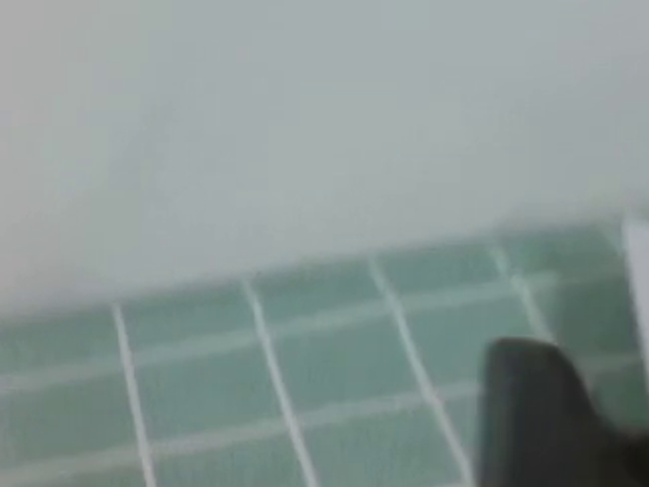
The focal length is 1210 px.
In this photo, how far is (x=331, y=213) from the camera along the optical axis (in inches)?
16.81

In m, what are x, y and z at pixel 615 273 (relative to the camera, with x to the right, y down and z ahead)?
(0.103, 0.010, 0.435)

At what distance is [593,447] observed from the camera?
0.294 ft

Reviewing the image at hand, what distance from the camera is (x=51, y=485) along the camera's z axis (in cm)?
36.3

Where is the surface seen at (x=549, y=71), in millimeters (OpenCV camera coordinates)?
(77, -59, 413)

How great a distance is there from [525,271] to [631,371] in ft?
0.194

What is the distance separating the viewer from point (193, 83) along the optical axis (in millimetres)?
380

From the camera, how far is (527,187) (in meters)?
0.442

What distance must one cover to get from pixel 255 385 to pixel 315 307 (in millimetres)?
41

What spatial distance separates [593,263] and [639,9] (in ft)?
0.303

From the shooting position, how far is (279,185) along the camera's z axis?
414 mm

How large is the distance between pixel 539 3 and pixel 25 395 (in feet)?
0.688

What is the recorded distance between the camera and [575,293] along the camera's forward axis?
427 millimetres

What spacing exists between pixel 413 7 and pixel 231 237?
103 mm

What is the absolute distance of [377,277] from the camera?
43.4 cm

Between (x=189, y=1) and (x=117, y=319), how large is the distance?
120 mm

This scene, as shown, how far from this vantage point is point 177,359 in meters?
0.404

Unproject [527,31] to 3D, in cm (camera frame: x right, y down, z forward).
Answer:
(6.7, -7.0, 40.0)
